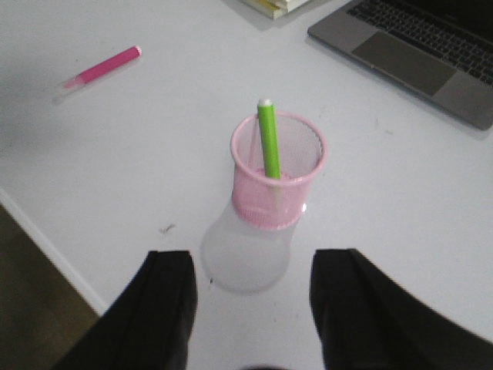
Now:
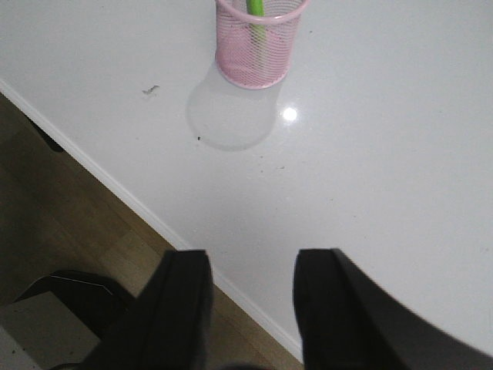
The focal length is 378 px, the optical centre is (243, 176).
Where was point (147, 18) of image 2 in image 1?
[169, 156]
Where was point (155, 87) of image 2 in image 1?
[172, 226]
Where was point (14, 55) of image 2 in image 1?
[41, 191]
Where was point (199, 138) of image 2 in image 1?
[211, 281]
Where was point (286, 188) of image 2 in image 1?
[300, 341]
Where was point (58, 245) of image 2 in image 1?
[57, 346]
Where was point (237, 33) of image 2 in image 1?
[254, 187]
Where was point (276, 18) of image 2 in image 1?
[291, 180]
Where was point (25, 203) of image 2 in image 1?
[29, 298]
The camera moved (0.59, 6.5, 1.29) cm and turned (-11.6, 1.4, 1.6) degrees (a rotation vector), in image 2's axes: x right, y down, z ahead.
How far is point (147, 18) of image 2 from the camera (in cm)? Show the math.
Same point in image 1: (169, 156)
Lens distortion: small
Corrected for the turn = (169, 156) rotated by (11.6, -1.4, -1.6) degrees = (155, 79)
Disparity in y = 79 − 18 = 61 px
Pixels from centre = 79 − 176 = -97 px
Depth = (focal length × move down − pixels from centre × move ahead) ÷ disparity = (378 × 6.5 − (-97) × 1.29) ÷ 61 = (2457 − (-125.13)) ÷ 61 = 2582.13 ÷ 61 = 42.3 cm
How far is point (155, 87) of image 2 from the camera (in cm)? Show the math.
Same point in image 1: (172, 226)
Lens distortion: small
Corrected for the turn = (172, 226) rotated by (11.6, -1.4, -1.6) degrees = (163, 151)
Disparity in y = 151 − 87 = 64 px
Pixels from centre = 151 − 176 = -25 px
Depth = (focal length × move down − pixels from centre × move ahead) ÷ disparity = (378 × 6.5 − (-25) × 1.29) ÷ 64 = (2457 − (-32.25)) ÷ 64 = 2489.25 ÷ 64 = 38.9 cm
